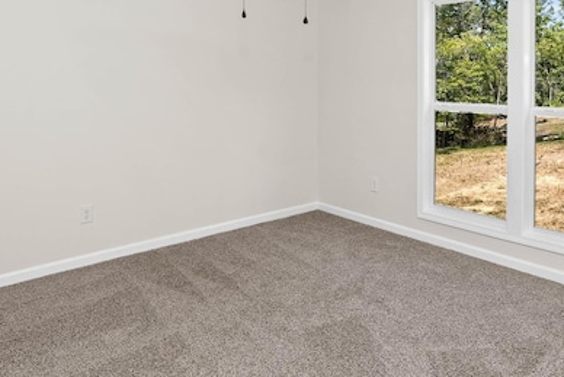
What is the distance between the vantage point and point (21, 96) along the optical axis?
354 centimetres

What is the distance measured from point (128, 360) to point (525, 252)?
2568 mm

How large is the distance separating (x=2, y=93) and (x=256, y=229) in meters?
2.16

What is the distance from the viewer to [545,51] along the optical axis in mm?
3224

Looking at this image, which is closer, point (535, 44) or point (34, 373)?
point (34, 373)

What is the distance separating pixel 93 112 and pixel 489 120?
9.76 feet

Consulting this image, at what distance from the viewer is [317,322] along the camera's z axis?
2.85 metres

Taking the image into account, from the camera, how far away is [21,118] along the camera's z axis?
11.7ft

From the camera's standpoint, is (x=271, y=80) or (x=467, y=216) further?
(x=271, y=80)

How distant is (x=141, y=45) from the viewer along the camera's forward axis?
3943 millimetres

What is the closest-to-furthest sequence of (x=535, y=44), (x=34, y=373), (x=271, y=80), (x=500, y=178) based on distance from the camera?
(x=34, y=373) < (x=535, y=44) < (x=500, y=178) < (x=271, y=80)

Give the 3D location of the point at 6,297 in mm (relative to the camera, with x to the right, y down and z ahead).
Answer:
(-1681, 663, 3457)

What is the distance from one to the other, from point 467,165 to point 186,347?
2609 mm

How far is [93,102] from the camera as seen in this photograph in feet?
12.5

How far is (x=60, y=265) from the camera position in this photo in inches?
151

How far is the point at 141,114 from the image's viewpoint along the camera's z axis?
4041mm

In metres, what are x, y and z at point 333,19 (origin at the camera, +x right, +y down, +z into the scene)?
(0.49, -1.61, 4.67)

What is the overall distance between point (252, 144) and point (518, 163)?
7.70 ft

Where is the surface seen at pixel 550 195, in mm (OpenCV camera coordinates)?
(1955, 59, 3438)

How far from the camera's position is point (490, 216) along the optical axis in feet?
12.6

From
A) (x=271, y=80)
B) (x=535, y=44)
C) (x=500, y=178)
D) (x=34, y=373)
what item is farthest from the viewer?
(x=271, y=80)

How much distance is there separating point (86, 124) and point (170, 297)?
1435 mm

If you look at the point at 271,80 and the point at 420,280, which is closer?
the point at 420,280
